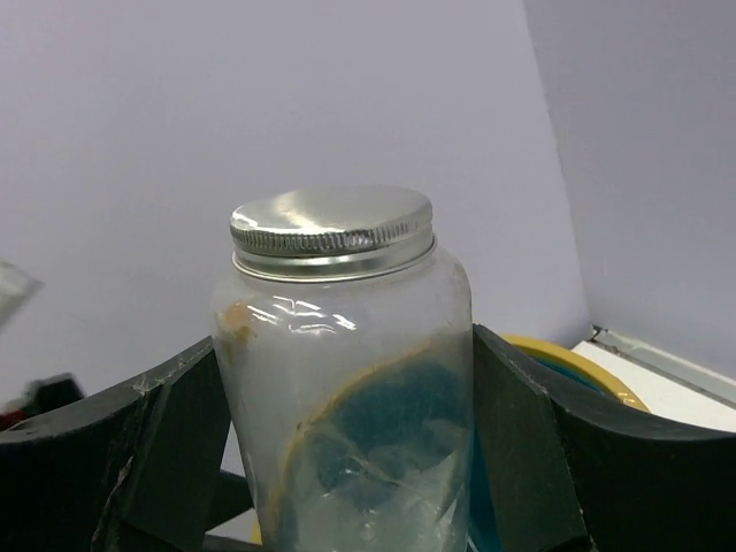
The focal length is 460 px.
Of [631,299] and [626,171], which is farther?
[631,299]

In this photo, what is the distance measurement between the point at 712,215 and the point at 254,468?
20.97 inches

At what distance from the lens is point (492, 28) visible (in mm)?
478

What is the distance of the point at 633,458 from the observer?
5.5cm

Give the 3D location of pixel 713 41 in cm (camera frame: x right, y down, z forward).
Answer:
(29.5, -20.4, 38.7)

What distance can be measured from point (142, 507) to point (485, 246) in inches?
20.46

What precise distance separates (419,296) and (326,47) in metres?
0.373

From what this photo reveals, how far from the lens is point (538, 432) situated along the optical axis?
0.282 ft

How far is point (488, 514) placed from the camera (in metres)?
0.388

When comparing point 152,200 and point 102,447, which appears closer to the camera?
point 102,447

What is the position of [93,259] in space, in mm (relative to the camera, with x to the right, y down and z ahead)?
(-231, -17, 376)

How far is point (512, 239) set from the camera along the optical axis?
579 millimetres

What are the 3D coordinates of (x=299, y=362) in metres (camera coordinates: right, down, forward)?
(-0.016, 0.018, 0.101)

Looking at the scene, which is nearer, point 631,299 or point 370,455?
point 370,455

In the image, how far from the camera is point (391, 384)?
0.107m

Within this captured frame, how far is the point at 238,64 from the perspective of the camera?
38.1 cm

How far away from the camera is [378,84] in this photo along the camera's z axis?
441mm

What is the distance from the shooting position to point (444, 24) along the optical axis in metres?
0.452

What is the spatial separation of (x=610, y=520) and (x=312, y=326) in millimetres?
63

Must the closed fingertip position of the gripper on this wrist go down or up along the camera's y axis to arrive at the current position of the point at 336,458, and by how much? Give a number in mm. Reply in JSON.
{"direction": "down", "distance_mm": 25}

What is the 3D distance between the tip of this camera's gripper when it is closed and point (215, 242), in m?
0.306

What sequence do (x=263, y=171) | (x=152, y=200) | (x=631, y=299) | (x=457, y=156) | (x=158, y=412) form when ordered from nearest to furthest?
(x=158, y=412) → (x=152, y=200) → (x=263, y=171) → (x=457, y=156) → (x=631, y=299)

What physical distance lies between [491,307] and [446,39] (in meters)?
0.322

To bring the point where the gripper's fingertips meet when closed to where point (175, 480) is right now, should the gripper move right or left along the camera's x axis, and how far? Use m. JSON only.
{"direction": "left", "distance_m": 0.037}

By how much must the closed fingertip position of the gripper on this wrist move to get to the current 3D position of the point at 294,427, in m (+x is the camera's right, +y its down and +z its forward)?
(-0.013, 0.016, -0.041)

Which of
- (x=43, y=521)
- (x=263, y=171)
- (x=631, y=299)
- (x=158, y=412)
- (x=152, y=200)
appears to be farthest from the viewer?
(x=631, y=299)

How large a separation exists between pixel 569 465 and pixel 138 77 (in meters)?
0.396
